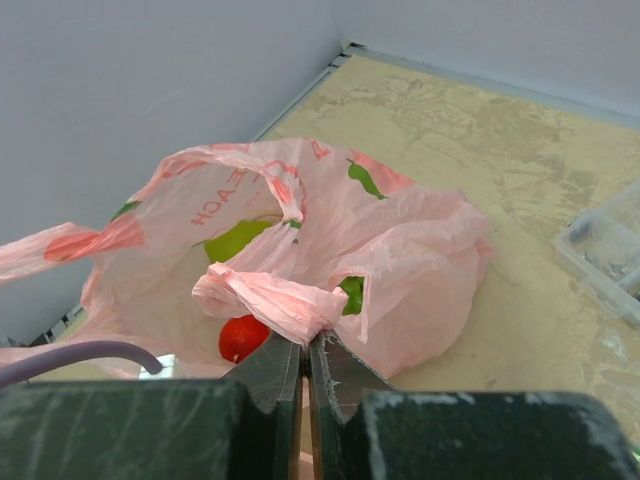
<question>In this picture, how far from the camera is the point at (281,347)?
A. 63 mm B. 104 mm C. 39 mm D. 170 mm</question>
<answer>B</answer>
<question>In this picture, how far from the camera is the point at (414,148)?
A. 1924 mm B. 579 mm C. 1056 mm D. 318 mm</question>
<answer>B</answer>
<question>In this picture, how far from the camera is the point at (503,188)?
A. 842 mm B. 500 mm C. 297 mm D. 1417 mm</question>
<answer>B</answer>
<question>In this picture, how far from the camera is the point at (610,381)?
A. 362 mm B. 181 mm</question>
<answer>A</answer>
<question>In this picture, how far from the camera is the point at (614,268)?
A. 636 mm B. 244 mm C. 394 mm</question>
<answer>C</answer>
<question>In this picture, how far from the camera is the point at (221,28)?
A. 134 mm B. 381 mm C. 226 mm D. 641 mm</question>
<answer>D</answer>
